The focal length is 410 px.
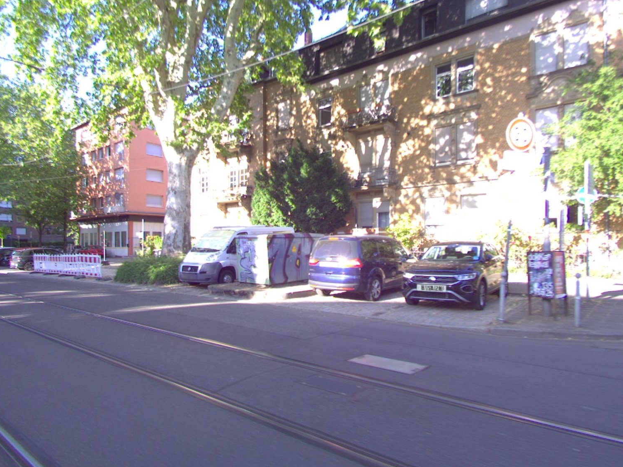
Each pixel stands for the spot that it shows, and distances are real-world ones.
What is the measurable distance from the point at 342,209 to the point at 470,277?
47.5 ft

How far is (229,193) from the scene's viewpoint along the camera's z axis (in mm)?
32286

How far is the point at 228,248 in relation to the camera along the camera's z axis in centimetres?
1446

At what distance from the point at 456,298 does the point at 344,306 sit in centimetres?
265

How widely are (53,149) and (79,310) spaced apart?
31.6 meters

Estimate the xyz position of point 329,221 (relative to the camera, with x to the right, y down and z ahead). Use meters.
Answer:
(0.98, -0.62, 23.00)

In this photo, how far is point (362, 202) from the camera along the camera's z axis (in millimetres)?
25317

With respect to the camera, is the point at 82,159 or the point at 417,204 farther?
the point at 82,159

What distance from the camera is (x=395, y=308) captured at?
33.2 ft

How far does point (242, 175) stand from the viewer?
35.3 metres

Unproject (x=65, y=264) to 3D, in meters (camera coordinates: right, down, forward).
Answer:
(-12.66, 1.58, 20.44)

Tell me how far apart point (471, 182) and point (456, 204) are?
1271 millimetres

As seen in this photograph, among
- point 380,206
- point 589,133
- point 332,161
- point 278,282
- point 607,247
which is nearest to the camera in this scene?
point 278,282

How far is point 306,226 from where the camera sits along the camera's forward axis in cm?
2245

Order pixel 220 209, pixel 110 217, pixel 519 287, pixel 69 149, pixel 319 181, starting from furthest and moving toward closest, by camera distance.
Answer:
pixel 110 217 > pixel 69 149 > pixel 220 209 > pixel 319 181 > pixel 519 287

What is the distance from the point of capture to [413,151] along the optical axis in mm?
23322

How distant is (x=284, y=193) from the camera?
75.7ft

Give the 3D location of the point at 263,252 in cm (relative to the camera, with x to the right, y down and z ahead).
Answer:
(-144, 56, 1226)

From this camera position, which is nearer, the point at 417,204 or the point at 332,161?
the point at 417,204

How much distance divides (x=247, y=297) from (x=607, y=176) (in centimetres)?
1311

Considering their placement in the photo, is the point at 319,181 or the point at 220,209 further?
the point at 220,209

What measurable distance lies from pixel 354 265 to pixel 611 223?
13.6 meters

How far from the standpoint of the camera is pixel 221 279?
559 inches
